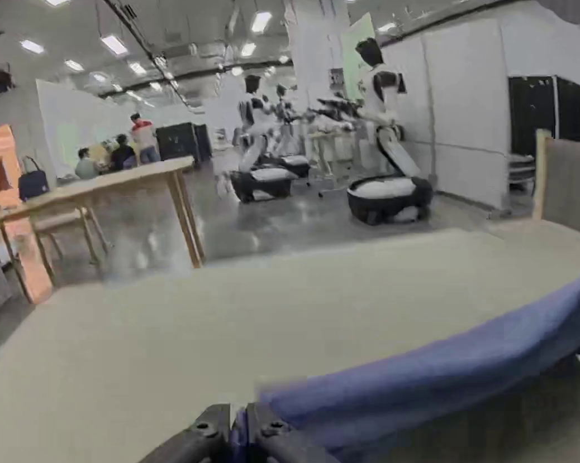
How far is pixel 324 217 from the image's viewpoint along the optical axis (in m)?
2.91

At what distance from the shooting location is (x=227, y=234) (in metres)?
2.82

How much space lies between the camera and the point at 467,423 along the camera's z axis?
36.0 centimetres

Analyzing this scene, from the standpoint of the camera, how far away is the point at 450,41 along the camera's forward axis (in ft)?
8.25

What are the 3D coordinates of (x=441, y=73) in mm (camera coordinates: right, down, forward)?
(1555, -1595, 2782)

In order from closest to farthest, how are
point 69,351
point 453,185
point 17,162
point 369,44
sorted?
point 69,351 < point 369,44 < point 453,185 < point 17,162

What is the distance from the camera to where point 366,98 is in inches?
96.17

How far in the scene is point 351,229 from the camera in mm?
2556

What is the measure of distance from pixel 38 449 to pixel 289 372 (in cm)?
45.3

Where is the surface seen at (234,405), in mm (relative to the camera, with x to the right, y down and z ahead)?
(-80, 269, 437)

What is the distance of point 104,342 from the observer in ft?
2.00

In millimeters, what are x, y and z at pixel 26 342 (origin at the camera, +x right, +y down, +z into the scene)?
(-694, 283, 606)

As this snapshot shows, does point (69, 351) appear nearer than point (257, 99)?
Yes

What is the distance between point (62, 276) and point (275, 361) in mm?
2605

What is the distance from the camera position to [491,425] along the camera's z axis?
346mm

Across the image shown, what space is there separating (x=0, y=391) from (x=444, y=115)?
367.3cm

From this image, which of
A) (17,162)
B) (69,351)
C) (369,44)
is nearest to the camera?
(69,351)

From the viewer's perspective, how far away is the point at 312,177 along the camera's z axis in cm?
476.5

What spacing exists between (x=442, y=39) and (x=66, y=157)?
695.6 cm

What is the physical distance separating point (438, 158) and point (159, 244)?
296.8 cm

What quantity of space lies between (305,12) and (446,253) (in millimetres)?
5727

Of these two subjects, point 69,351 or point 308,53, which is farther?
point 308,53
